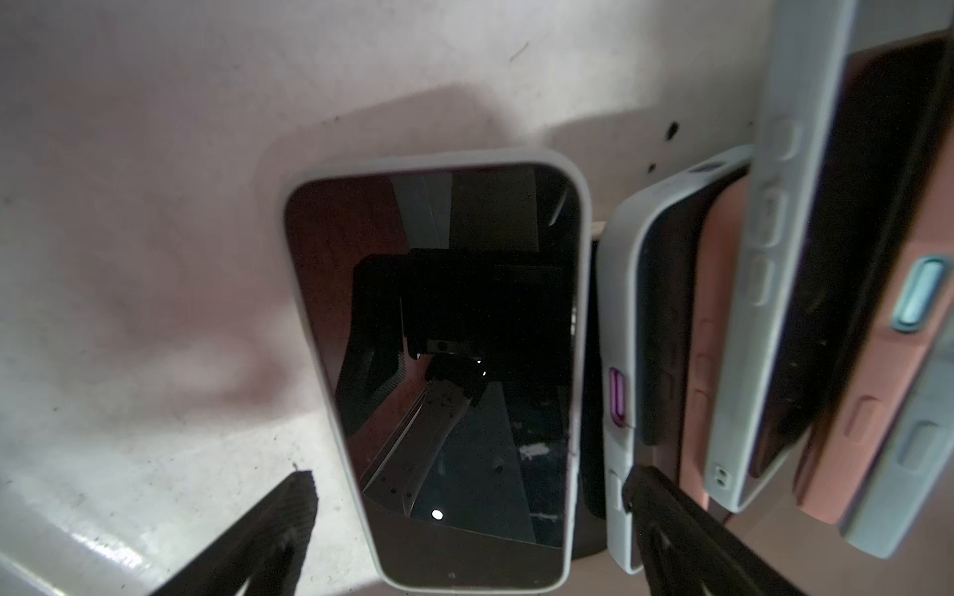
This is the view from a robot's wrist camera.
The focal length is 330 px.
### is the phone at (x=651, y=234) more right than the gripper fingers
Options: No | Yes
Yes

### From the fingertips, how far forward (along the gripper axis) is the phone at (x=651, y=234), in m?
0.015 m

